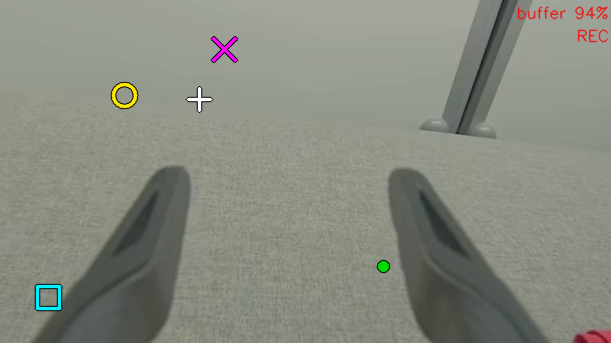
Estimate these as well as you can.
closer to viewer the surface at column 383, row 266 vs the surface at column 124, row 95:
The surface at column 383, row 266.
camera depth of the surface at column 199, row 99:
70.2 centimeters.
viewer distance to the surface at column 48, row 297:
22.6 centimeters.
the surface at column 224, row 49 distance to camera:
66.9 centimeters.
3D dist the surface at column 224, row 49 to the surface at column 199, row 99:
7.8 centimeters.
